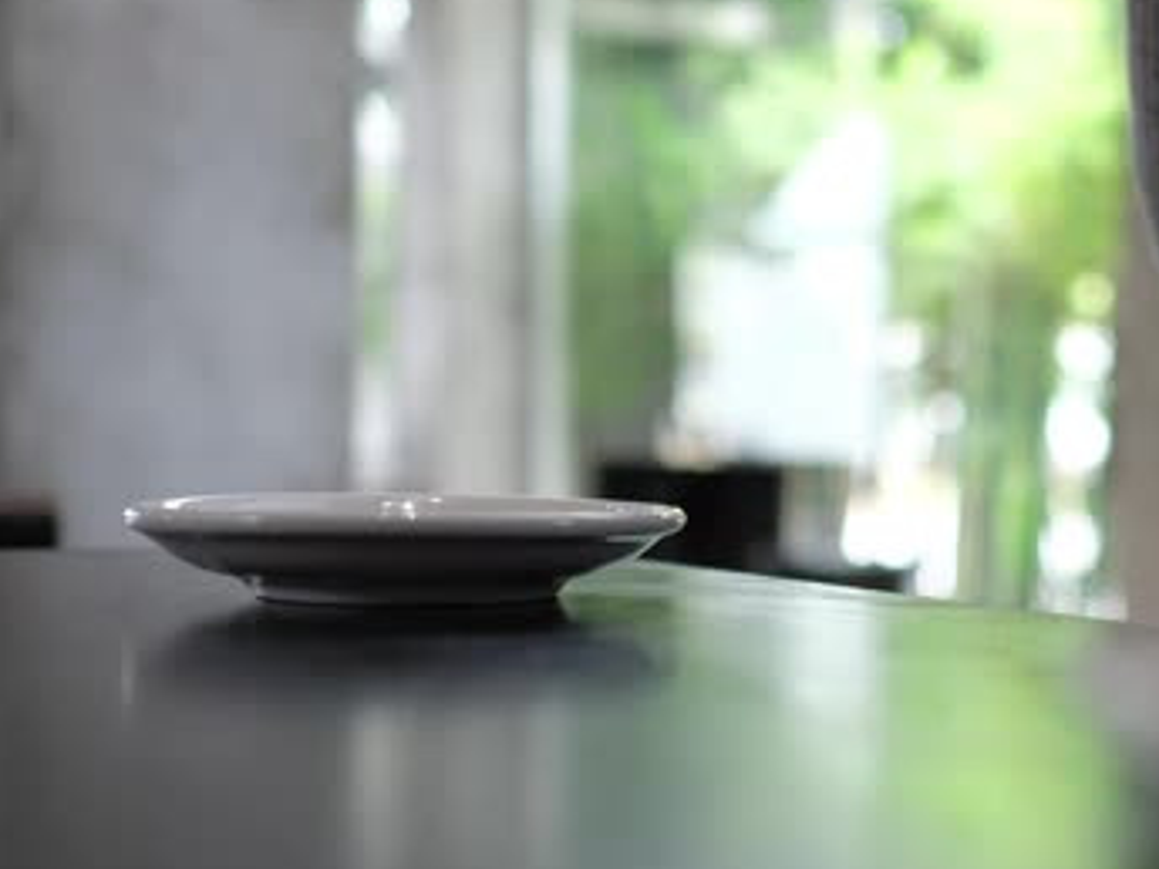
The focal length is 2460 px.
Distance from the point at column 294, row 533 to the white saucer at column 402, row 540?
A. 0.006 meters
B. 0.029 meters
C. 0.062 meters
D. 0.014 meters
B
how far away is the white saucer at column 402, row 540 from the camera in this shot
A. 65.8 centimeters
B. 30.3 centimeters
A
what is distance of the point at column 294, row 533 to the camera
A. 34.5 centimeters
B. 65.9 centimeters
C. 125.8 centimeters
B
